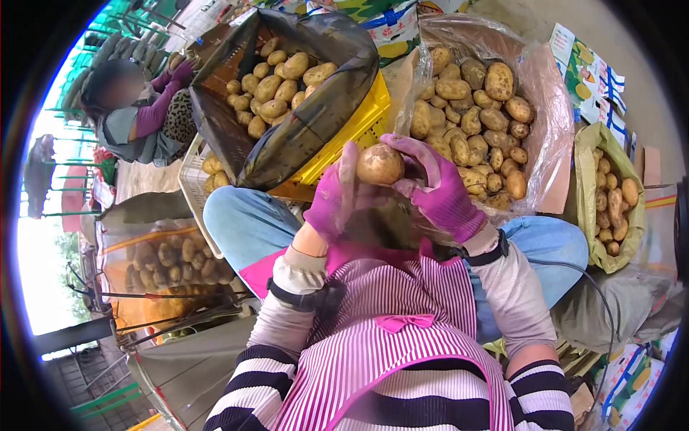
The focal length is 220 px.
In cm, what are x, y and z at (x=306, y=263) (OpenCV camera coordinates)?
(-6.7, 4.3, 29.9)

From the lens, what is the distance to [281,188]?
57.6 cm

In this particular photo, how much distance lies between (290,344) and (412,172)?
0.323 m

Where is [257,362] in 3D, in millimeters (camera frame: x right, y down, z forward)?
(-129, 173, 234)

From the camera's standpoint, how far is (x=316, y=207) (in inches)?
11.09

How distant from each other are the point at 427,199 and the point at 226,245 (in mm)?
354

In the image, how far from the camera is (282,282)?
0.974 ft

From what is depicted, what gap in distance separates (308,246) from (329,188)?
0.084 meters

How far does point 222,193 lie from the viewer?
0.359 metres

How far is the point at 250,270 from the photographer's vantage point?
37.1 cm

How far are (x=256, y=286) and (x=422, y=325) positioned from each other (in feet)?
1.004

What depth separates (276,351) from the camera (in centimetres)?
27.8

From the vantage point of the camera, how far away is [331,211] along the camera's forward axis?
278 mm

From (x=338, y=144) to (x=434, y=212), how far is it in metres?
0.387

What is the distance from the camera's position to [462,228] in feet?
0.841

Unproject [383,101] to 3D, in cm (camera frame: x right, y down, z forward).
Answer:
(7.5, -33.4, 48.8)

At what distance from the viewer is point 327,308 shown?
0.339m
